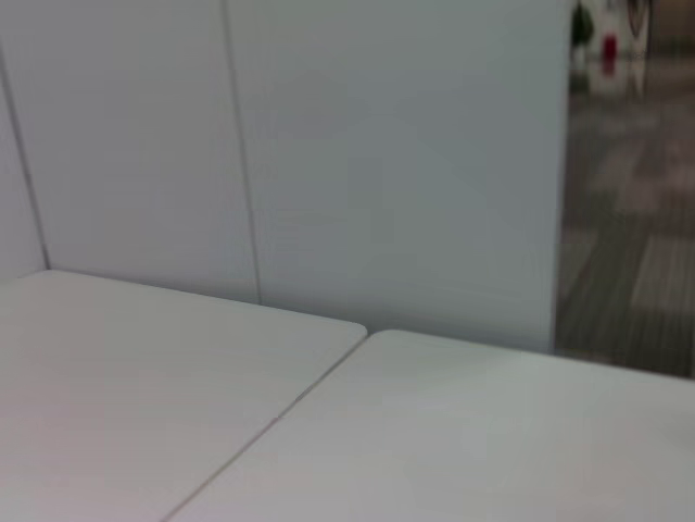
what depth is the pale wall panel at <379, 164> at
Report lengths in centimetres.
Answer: About 76.5 cm
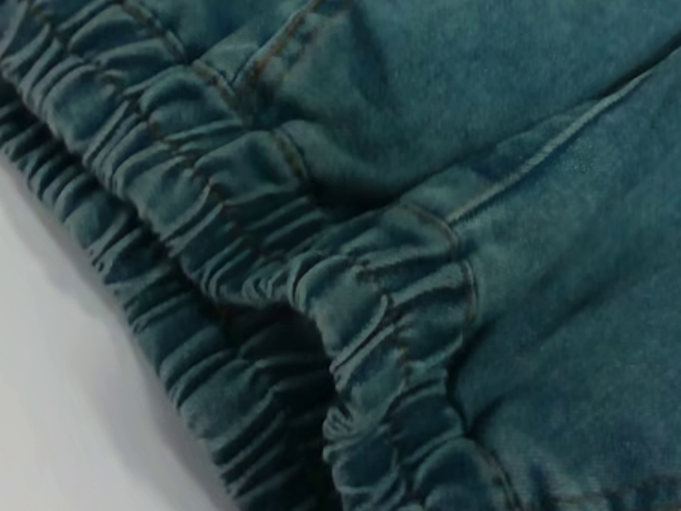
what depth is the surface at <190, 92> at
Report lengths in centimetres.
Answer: About 23.0 cm
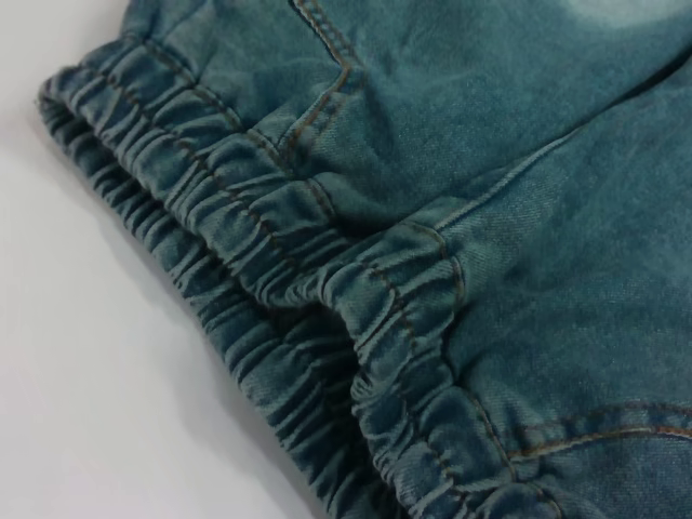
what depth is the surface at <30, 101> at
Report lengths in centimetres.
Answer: About 23.3 cm
